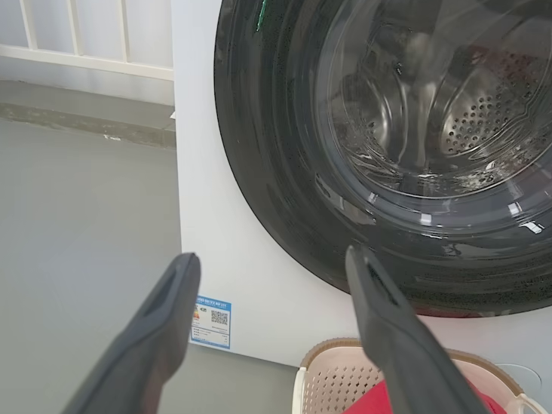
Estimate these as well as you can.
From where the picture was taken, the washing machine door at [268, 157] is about 37.0cm away.
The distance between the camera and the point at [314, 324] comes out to 50.7cm.
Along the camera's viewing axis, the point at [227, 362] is 58.3cm out.
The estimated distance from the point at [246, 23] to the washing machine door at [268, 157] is 12.6cm.
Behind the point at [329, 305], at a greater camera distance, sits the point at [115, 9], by 53.5cm.
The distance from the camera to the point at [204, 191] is 43.5cm.
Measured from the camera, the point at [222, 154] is 40.4cm away.
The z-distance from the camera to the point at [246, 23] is 30.3cm.
